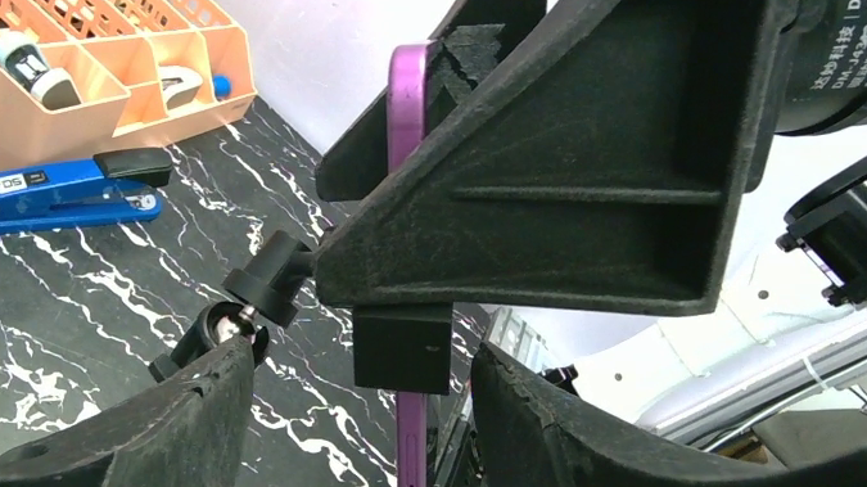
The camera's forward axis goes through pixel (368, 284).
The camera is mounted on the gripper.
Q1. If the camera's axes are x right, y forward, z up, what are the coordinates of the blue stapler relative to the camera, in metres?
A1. (-0.220, 0.434, 0.072)

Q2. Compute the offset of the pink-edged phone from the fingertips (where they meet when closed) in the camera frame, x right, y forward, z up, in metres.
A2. (0.010, -0.036, 0.050)

